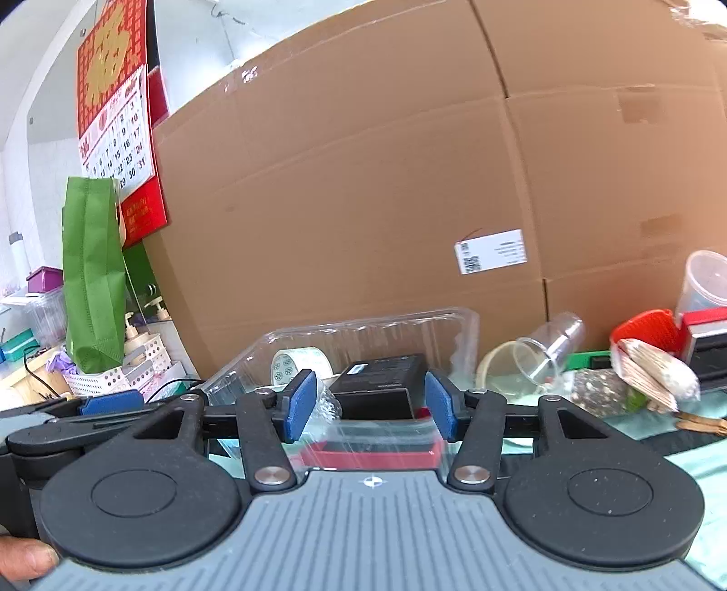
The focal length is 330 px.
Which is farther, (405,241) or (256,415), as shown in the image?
(405,241)

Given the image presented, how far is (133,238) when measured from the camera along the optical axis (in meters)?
0.570

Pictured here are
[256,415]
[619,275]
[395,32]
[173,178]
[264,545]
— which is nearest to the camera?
[264,545]

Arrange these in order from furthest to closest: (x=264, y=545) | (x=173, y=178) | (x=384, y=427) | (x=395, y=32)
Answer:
(x=173, y=178) → (x=395, y=32) → (x=384, y=427) → (x=264, y=545)

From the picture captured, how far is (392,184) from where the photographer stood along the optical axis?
1.256ft

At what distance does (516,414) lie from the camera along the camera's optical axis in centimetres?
8.6

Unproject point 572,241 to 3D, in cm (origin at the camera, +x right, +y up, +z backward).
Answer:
(23.1, 6.1, -34.5)

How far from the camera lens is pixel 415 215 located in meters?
0.389

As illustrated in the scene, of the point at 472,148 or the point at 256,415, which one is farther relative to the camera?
the point at 472,148

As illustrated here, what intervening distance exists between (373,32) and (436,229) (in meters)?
0.254

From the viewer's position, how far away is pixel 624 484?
0.142 ft

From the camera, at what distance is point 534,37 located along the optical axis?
266 mm

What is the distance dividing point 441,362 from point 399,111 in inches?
12.08

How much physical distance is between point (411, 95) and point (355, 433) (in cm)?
34.5

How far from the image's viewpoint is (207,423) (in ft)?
0.266

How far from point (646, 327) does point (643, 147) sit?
208 millimetres

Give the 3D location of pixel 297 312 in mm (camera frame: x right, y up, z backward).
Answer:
(-112, -27, -493)

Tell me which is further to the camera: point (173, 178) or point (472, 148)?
point (173, 178)

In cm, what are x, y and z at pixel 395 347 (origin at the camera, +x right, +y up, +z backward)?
(2.7, -6.9, -43.8)

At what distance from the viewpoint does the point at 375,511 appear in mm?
47

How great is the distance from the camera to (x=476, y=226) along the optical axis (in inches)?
14.70

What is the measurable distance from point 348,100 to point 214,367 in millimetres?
539

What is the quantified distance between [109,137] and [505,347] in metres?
0.827
